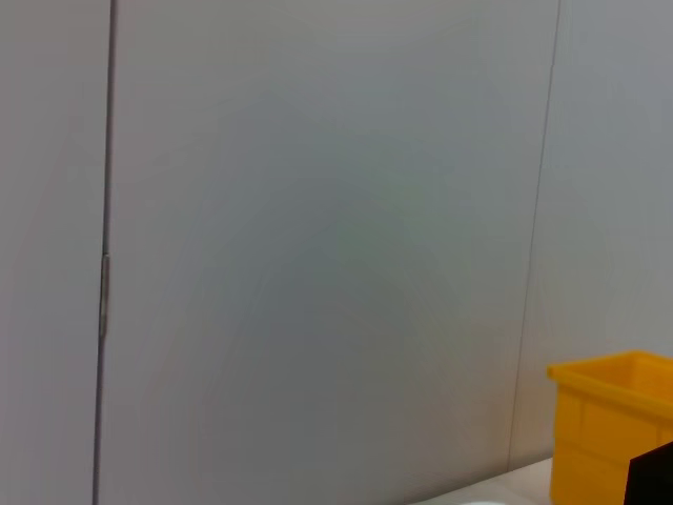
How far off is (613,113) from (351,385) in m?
0.388

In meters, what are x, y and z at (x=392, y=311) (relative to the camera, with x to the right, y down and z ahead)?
(0.050, 0.045, 0.506)

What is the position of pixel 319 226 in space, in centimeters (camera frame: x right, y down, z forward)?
(-0.7, -2.0, 45.1)

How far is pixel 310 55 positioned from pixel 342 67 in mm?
27

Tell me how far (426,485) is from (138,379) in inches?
11.39

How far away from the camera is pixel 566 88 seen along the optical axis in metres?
0.594

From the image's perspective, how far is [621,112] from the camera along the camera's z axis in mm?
649

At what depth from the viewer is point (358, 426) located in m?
0.501

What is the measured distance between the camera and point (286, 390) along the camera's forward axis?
0.456m

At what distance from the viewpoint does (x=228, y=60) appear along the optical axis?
39.3 centimetres

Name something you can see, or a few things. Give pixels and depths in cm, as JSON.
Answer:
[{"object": "trash can", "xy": [614, 421], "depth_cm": 49.5}]

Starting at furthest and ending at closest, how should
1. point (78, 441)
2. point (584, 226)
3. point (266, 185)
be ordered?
point (584, 226) > point (266, 185) > point (78, 441)

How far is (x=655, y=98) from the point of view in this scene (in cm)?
68.2

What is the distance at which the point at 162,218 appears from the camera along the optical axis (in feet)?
1.255

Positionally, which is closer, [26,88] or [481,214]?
[26,88]

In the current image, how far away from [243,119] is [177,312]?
0.421ft

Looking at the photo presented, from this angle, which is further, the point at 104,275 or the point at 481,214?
the point at 481,214

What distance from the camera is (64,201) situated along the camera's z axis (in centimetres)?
34.7
